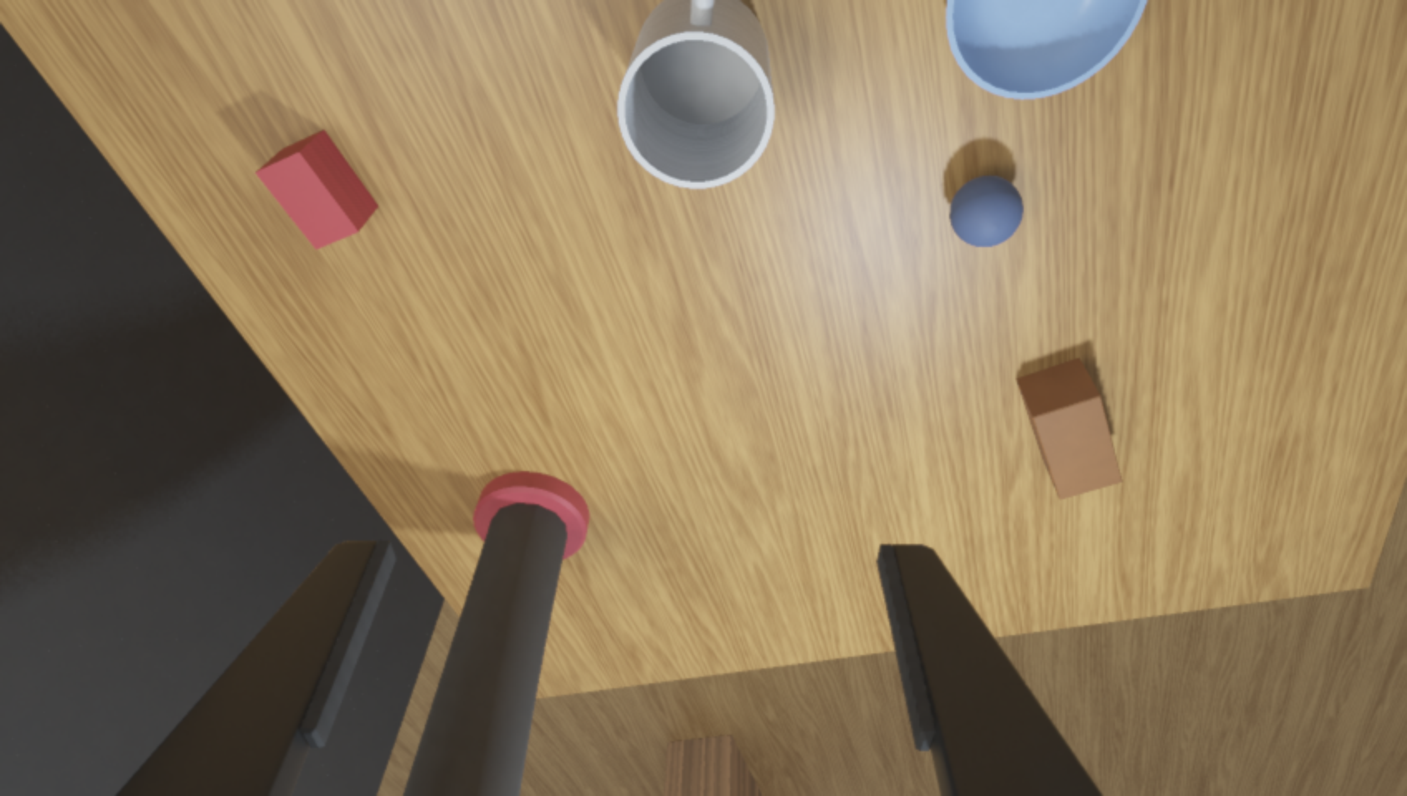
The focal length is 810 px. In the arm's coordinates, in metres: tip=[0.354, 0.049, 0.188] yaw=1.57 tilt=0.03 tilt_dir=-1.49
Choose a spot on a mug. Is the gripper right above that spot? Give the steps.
Mug: at (697, 93)
Where the gripper would land: (702, 35)
Offset right in the picture ≈ -0.006 m
Offset up in the picture ≈ -0.050 m
Picture right, in the arm's axes = (cos(yaw), sin(yaw)) = (cos(1.57), sin(1.57)) = (0.001, 1.000)
Picture up, in the arm's axes = (-sin(yaw), cos(yaw)) = (-1.000, 0.001)
Move = offset right · picture right + offset up · picture up = -0.006 · (0.001, 1.000) + (-0.050) · (-1.000, 0.001) = (0.050, -0.006) m
Goal = tip + move = (0.354, 0.049) + (0.050, -0.006) = (0.404, 0.043) m
Distance to move = √(0.050² + (-0.006)²) = 0.050 m
Lined up (within 0.02 m)? 0.050 ≥ 0.02, so no
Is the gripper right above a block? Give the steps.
Block: at (319, 189)
Where the gripper would land: (702, 35)
Offset right in the picture ≈ -0.215 m
Offset up in the picture ≈ -0.097 m
Picture right, in the arm's axes = (cos(yaw), sin(yaw)) = (cos(1.57), sin(1.57)) = (0.001, 1.000)
Picture up, in the arm's axes = (-sin(yaw), cos(yaw)) = (-1.000, 0.001)
Move = offset right · picture right + offset up · picture up = -0.215 · (0.001, 1.000) + (-0.097) · (-1.000, 0.001) = (0.097, -0.215) m
Goal = tip + move = (0.354, 0.049) + (0.097, -0.215) = (0.451, -0.166) m
Distance to move = √(0.097² + (-0.215)²) = 0.236 m
Lined up (within 0.02 m)? 0.236 ≥ 0.02, so no
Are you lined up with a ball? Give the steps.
Ball: at (986, 211)
Where the gripper would land: (702, 35)
Offset right in the picture ≈ 0.153 m
Offset up in the picture ≈ -0.100 m
Picture right, in the arm's axes = (cos(yaw), sin(yaw)) = (cos(1.57), sin(1.57)) = (0.001, 1.000)
Picture up, in the arm's axes = (-sin(yaw), cos(yaw)) = (-1.000, 0.001)
Move = offset right · picture right + offset up · picture up = 0.153 · (0.001, 1.000) + (-0.100) · (-1.000, 0.001) = (0.100, 0.153) m
Goal = tip + move = (0.354, 0.049) + (0.100, 0.153) = (0.454, 0.202) m
Distance to move = √(0.100² + 0.153²) = 0.183 m
Lined up (within 0.02 m)? 0.183 ≥ 0.02, so no
